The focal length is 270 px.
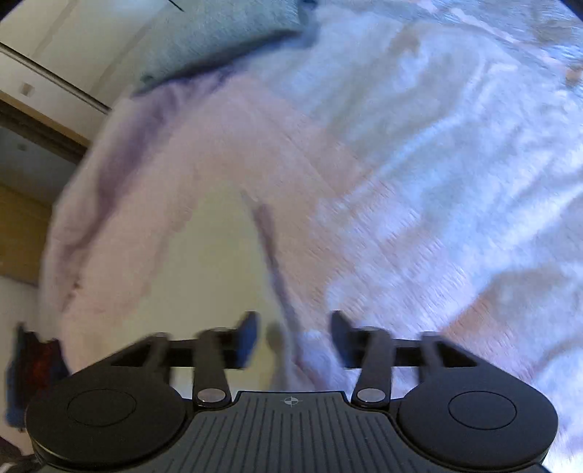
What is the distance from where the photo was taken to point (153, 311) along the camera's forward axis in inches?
11.96

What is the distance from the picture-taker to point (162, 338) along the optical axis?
8.2cm

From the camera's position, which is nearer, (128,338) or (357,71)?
(357,71)

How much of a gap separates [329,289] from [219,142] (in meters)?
0.259

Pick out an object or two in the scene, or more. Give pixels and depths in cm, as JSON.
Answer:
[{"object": "grey knit blanket", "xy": [219, 40], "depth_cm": 34.3}]

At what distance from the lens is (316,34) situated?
12.33 inches

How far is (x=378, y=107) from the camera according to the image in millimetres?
219

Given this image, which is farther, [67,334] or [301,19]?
[67,334]

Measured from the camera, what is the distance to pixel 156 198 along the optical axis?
15.30 inches

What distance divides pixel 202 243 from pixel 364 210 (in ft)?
0.580

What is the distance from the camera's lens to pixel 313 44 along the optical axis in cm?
31.0

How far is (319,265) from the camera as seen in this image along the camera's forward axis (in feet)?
0.666

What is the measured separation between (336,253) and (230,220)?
12.5 cm

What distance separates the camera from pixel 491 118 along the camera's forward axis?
15.0 centimetres

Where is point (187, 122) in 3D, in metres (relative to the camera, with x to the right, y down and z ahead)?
(-0.178, -0.228, 0.428)

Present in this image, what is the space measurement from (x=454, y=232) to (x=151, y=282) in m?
0.341

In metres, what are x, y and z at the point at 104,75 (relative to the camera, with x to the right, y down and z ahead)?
(-1.207, -1.150, 1.206)

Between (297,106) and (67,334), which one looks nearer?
(297,106)
